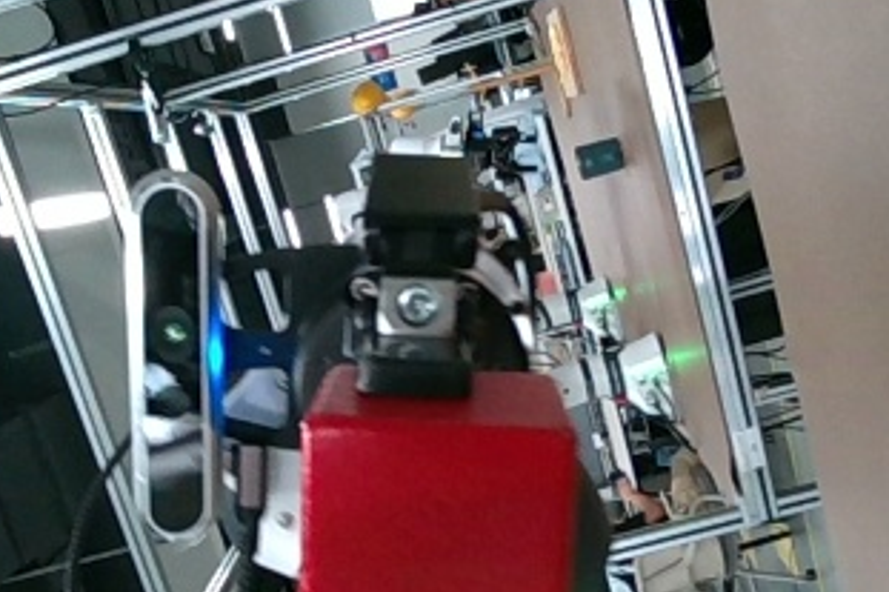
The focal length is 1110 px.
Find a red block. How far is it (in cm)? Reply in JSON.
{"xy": [438, 501], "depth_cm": 25.8}
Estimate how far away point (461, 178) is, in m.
0.313
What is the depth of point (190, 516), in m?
0.363
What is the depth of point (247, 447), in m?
0.355
